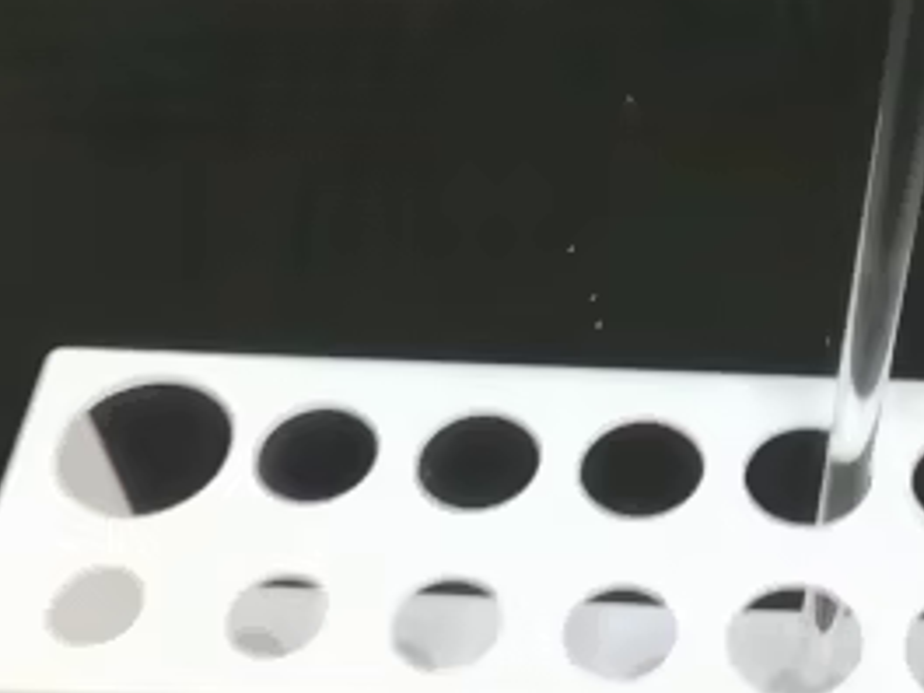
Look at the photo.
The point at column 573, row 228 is zero millimetres above the table.
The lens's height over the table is three hundred eighty-seven millimetres.
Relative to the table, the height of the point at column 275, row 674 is eighty-eight millimetres.
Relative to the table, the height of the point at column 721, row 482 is eighty-eight millimetres.
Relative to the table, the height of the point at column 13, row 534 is eighty-six millimetres.
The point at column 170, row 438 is seventy-five millimetres above the table.
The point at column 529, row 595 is eighty-eight millimetres above the table.
